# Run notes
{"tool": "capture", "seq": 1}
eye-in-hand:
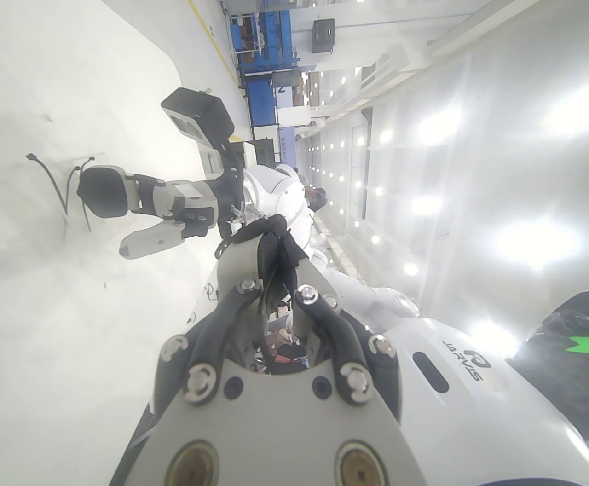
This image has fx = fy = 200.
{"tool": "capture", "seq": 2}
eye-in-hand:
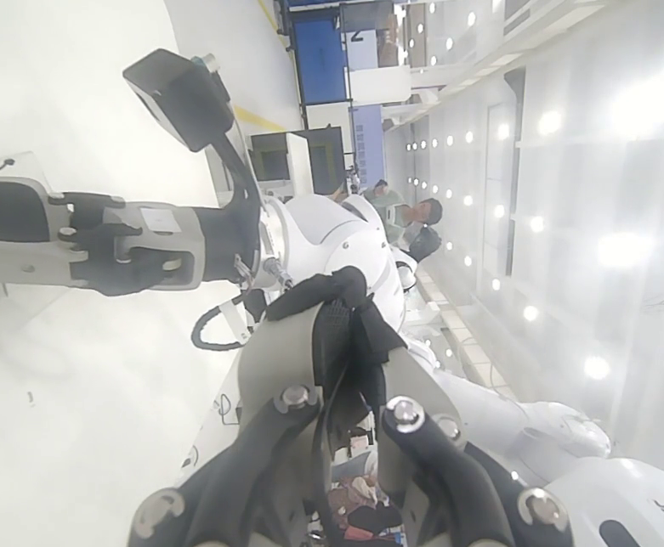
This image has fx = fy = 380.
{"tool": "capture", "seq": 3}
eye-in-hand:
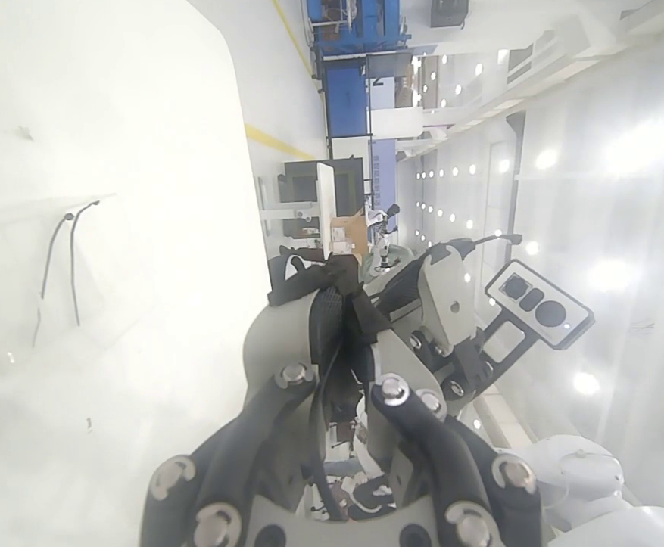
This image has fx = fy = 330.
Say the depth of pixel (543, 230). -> Judging by eye, pixel (543, 230) is 16.4 ft from the camera.
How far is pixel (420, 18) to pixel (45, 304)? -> Going straight from pixel (420, 18) to pixel (45, 304) covers 19.8 ft.
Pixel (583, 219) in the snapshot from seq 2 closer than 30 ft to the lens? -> yes
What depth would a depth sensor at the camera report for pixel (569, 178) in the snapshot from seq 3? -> The range from the camera to pixel (569, 178) in the snapshot from seq 3 is 15.2 ft.
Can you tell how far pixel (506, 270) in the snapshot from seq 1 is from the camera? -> The distance between the camera and pixel (506, 270) in the snapshot from seq 1 comes out to 10.7 ft.
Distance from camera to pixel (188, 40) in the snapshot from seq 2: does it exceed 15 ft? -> no
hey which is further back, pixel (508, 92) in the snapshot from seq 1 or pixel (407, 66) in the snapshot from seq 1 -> Of pixel (508, 92) in the snapshot from seq 1 and pixel (407, 66) in the snapshot from seq 1, the one sitting further away is pixel (407, 66) in the snapshot from seq 1.
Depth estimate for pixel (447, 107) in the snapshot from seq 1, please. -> Judging by eye, pixel (447, 107) in the snapshot from seq 1 is 12.6 ft from the camera.
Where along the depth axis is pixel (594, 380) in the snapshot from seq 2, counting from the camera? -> The picture puts pixel (594, 380) in the snapshot from seq 2 at a depth of 14.9 ft.
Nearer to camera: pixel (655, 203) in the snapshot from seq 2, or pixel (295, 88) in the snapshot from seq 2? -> Of pixel (655, 203) in the snapshot from seq 2 and pixel (295, 88) in the snapshot from seq 2, the lower depth value goes to pixel (655, 203) in the snapshot from seq 2.
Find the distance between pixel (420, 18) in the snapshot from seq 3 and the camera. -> In camera coordinates, pixel (420, 18) in the snapshot from seq 3 has a depth of 16.2 ft.
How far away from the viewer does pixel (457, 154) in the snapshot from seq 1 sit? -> From the lens, pixel (457, 154) in the snapshot from seq 1 is about 12.4 ft away.
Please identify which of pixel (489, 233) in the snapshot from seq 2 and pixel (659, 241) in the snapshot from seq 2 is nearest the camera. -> Of pixel (489, 233) in the snapshot from seq 2 and pixel (659, 241) in the snapshot from seq 2, nearest the camera position is pixel (659, 241) in the snapshot from seq 2.
